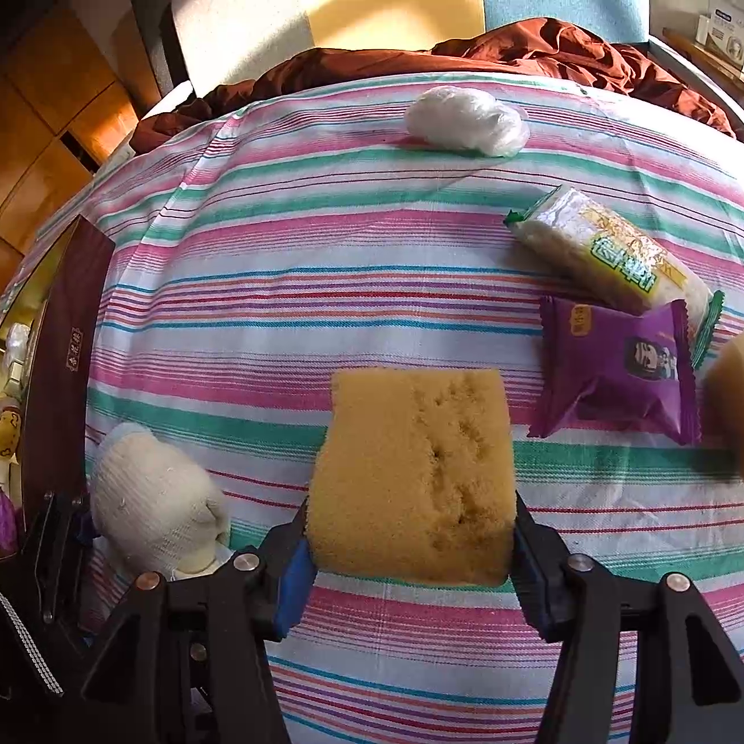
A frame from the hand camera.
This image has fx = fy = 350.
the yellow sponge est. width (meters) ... 0.059
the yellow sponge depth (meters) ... 0.096
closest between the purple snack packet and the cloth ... purple snack packet
